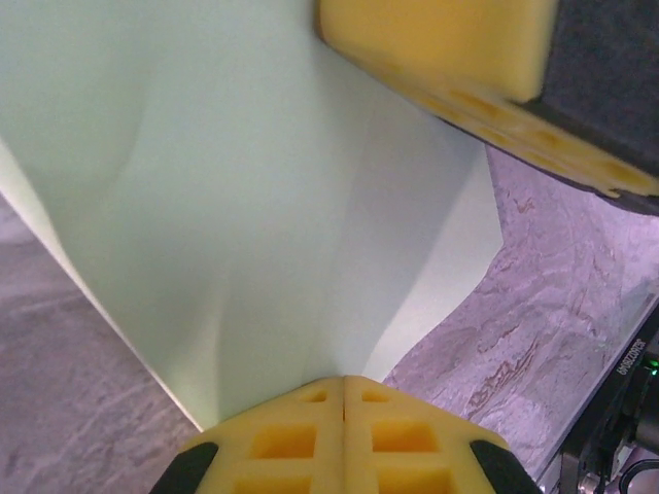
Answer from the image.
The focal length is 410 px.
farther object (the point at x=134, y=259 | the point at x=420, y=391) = point at x=420, y=391
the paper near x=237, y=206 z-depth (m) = 0.07
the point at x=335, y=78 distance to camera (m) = 0.08
